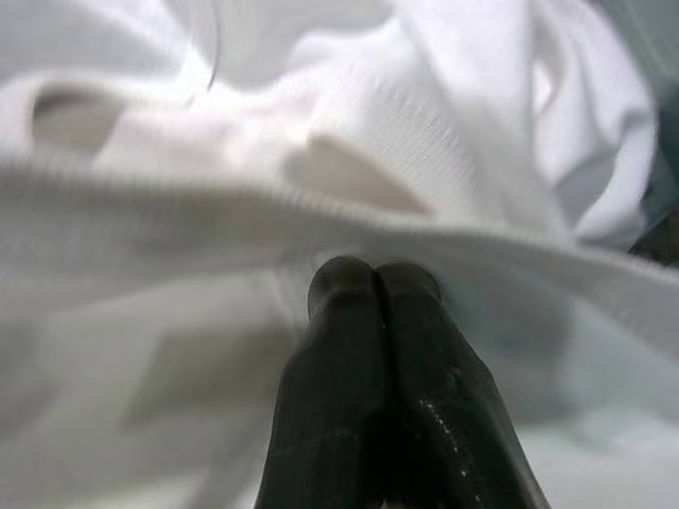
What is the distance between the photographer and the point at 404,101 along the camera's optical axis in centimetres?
9.4

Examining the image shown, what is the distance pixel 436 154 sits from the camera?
0.302ft

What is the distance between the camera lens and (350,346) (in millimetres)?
64

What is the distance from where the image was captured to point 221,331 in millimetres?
96

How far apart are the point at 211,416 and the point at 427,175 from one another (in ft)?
0.23

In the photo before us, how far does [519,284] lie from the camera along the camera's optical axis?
0.291 feet

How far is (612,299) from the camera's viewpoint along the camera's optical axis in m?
0.09

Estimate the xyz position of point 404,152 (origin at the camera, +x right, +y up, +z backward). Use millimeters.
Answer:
(12, 21, -90)

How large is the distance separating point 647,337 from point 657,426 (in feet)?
0.07

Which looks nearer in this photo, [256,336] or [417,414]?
[417,414]

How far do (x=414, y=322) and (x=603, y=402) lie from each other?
0.06 meters

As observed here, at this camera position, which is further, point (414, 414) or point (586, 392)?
point (586, 392)

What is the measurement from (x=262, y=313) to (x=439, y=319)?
0.04m

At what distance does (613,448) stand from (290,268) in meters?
0.08

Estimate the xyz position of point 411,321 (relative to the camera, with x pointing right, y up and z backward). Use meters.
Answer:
(0.011, -0.011, -0.070)

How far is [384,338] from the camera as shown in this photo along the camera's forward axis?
0.226 ft

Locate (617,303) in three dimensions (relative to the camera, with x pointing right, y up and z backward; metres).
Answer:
(0.057, -0.010, -0.090)

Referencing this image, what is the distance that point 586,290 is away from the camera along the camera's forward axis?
0.09m

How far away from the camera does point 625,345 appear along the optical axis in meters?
0.09
